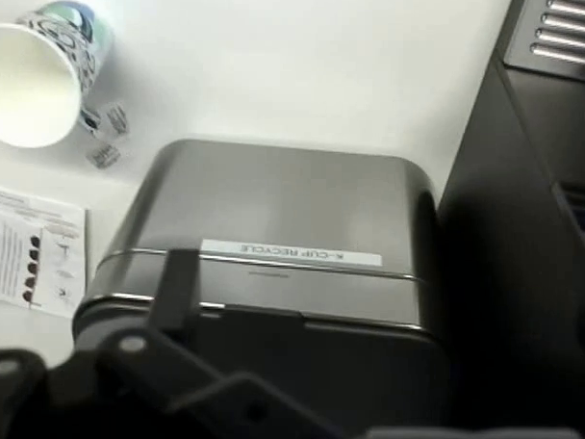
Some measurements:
Question: Determine whether the spot at x=244, y=348 or the steel recycle bin seen at x=269, y=213 is closer to the camera.
Answer: The spot at x=244, y=348

Question: Pick the farther one: the spot at x=561, y=365 or the spot at x=443, y=329.
Answer: The spot at x=443, y=329

Question: From where this photo was taken, how far away is the spot at x=34, y=105?
Answer: 486 millimetres

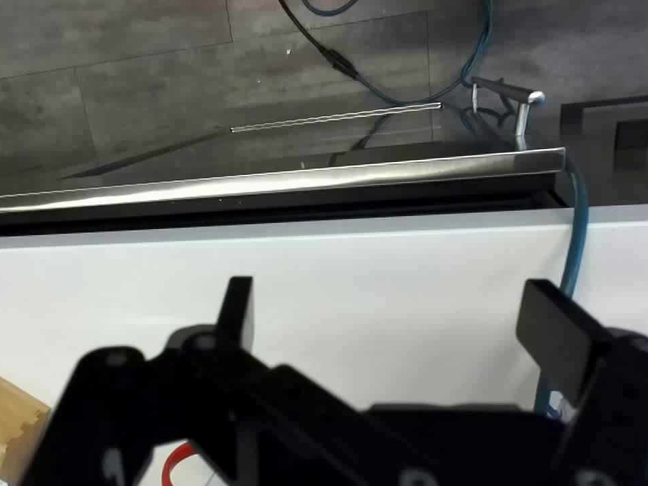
Question: Determine whether the spot at x=63, y=401 or the spot at x=197, y=78 is closer to the camera.
Answer: The spot at x=63, y=401

Question: Pick the farther one: the spot at x=591, y=385 or the spot at x=389, y=214.
Answer: The spot at x=389, y=214

Question: From where this photo was taken, how far away is the spot at x=549, y=212?
Answer: 370 millimetres

